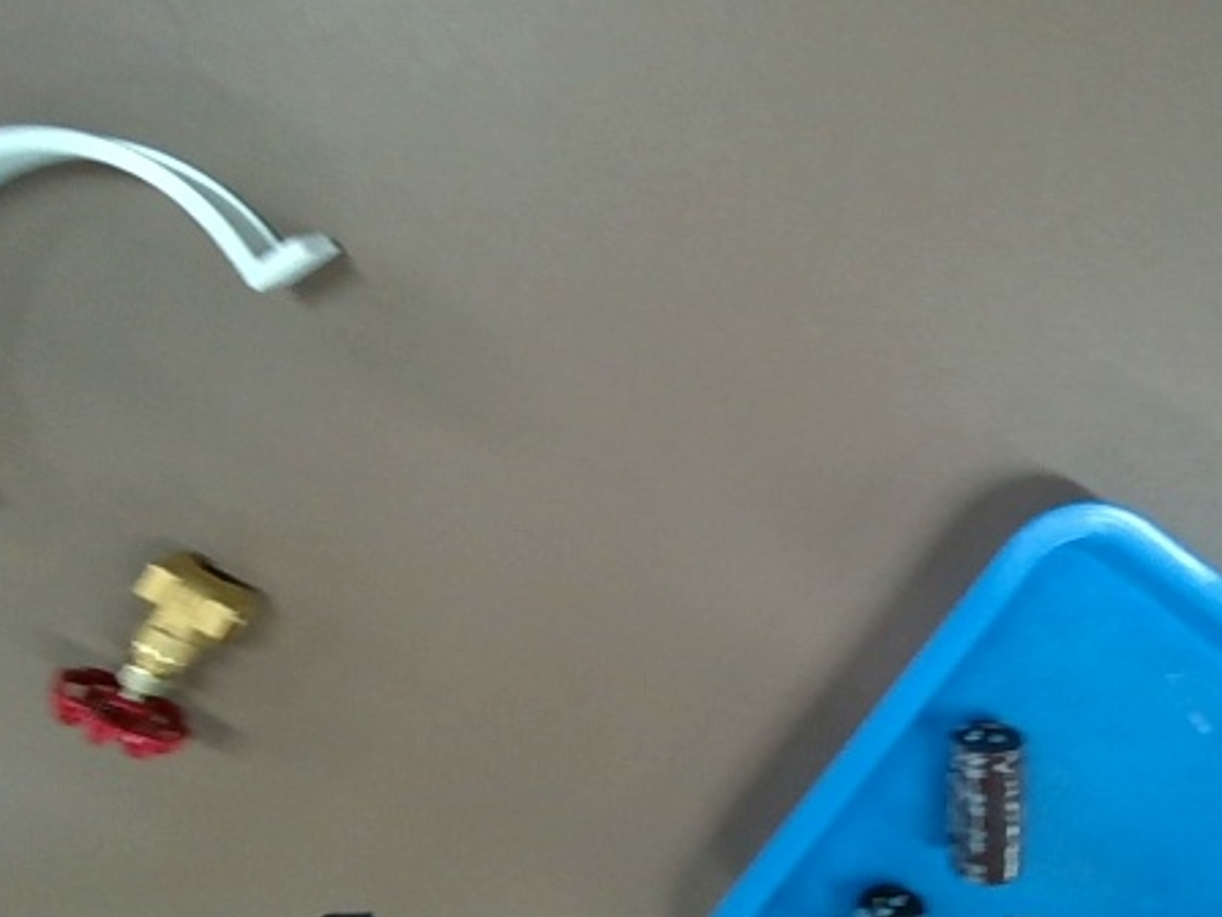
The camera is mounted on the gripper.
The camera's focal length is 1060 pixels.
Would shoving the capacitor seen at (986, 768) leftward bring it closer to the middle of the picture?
yes

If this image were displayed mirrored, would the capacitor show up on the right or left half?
left

